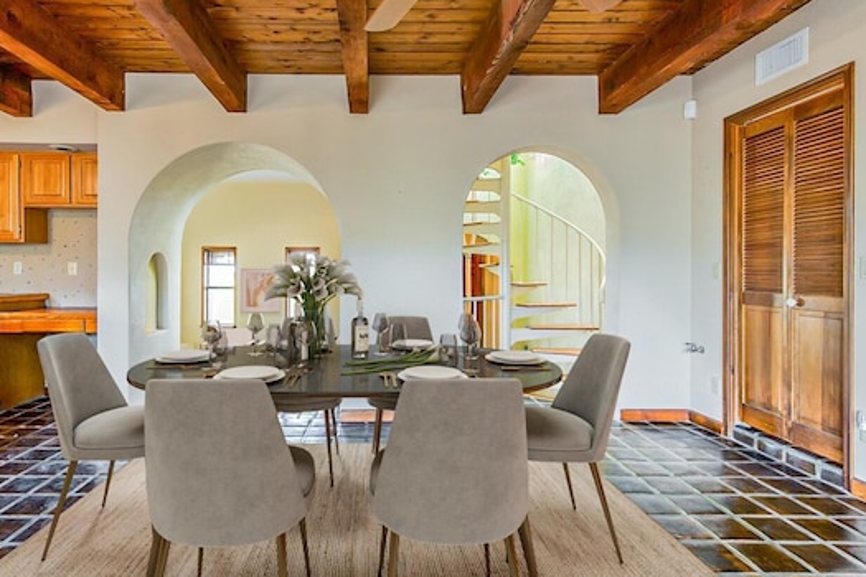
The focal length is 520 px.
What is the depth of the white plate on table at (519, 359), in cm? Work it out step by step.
Edge pixels: (485, 357), (546, 360)
Actual size ~ 26.4 cm
Apparent size = sqrt((546 - 485)**2 + (360 - 357)**2) = 61 px
Distance from the camera = focal length * actual size / apparent size = 520 * 26.4 / 61 = 225.0 cm
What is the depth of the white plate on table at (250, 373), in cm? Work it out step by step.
Edge pixels: (221, 370), (284, 377)
Actual size ~ 23.9 cm
Apparent size = sqrt((284 - 221)**2 + (377 - 370)**2) = 63 px
Distance from the camera = focal length * actual size / apparent size = 520 * 23.9 / 63 = 197.3 cm
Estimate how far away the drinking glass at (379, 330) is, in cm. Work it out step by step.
Edge pixels: (380, 312), (380, 352)
Actual size ~ 19.4 cm
Apparent size = 352 - 312 = 40 px
Distance from the camera = focal length * actual size / apparent size = 520 * 19.4 / 40 = 252.2 cm
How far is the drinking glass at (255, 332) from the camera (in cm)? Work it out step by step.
Edge pixels: (253, 312), (259, 352)
Actual size ~ 20.3 cm
Apparent size = sqrt((259 - 253)**2 + (352 - 312)**2) = 40 px
Distance from the camera = focal length * actual size / apparent size = 520 * 20.3 / 40 = 263.9 cm
